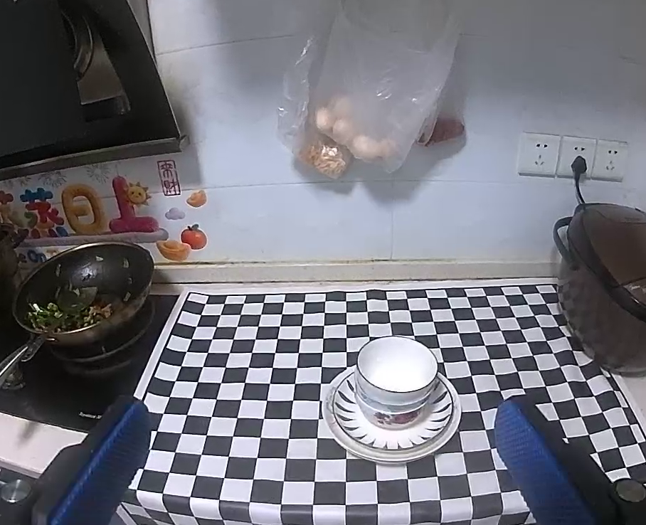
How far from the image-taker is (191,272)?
109.1 centimetres

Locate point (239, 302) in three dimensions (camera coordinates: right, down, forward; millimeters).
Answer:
(-197, 95, 1013)

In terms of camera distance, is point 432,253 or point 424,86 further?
point 432,253

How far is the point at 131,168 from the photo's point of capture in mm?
962

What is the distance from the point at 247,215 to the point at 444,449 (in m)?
0.67

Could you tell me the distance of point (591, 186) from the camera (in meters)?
0.90

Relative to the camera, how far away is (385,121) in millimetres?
790

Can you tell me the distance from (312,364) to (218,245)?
1.353ft

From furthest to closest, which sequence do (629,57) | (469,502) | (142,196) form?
1. (142,196)
2. (629,57)
3. (469,502)

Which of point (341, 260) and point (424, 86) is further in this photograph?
point (341, 260)

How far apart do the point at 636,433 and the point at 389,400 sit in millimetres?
494

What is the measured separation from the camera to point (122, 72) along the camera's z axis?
0.71m

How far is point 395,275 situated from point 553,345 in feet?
1.36

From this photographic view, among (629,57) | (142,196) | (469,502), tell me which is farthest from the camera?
(142,196)

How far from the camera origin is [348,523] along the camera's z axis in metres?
0.56

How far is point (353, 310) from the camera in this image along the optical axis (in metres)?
0.97

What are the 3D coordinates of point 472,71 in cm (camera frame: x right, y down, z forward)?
(30.4, -39.1, 79.2)

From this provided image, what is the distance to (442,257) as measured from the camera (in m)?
1.03

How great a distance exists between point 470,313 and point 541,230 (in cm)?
28.3

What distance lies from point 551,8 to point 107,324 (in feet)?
3.59

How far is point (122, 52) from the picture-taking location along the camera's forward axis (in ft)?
2.19

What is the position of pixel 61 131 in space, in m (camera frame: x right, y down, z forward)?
(-0.469, -0.239, 0.656)

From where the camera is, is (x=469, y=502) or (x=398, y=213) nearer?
(x=469, y=502)
